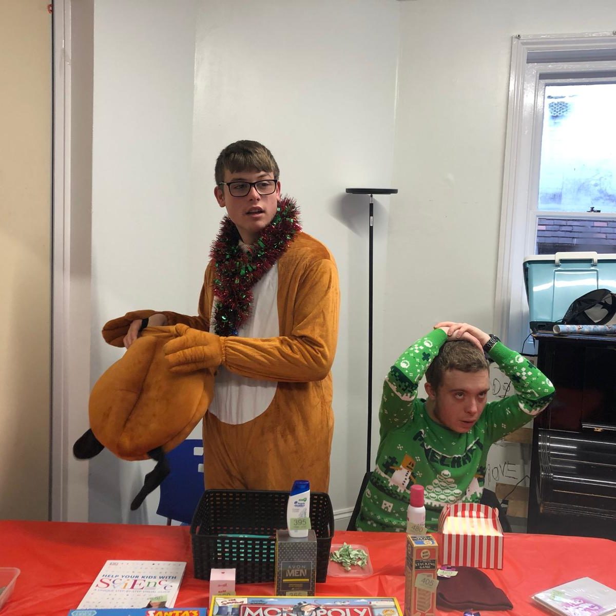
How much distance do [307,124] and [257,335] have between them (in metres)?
1.47

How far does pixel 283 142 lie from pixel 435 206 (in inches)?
31.7

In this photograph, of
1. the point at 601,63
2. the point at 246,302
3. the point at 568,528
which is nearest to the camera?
the point at 246,302

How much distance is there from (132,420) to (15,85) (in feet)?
3.99

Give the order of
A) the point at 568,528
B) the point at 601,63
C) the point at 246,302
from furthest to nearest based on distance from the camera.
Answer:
the point at 601,63
the point at 568,528
the point at 246,302

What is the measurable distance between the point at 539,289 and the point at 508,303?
9.5 inches

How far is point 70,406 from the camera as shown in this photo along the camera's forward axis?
218 cm

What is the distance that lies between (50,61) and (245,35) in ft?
3.06

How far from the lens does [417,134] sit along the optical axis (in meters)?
2.82

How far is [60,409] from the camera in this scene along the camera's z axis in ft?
7.07

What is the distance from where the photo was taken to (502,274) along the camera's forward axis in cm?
275

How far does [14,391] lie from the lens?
75.9 inches

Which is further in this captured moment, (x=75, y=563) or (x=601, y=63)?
(x=601, y=63)

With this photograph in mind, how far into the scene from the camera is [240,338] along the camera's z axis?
149 centimetres

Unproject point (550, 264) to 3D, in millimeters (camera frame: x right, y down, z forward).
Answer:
(1072, -192, 2533)

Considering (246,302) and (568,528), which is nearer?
(246,302)

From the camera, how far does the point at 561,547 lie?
54.9 inches

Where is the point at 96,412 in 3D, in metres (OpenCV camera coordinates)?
(-0.52, 0.26, 1.42)

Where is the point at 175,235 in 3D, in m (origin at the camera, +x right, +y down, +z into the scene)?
(-0.58, -0.32, 2.54)

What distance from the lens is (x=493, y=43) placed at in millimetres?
2711

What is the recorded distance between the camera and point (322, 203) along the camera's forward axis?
278 centimetres

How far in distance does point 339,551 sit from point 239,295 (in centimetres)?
72

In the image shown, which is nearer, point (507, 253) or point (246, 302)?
point (246, 302)
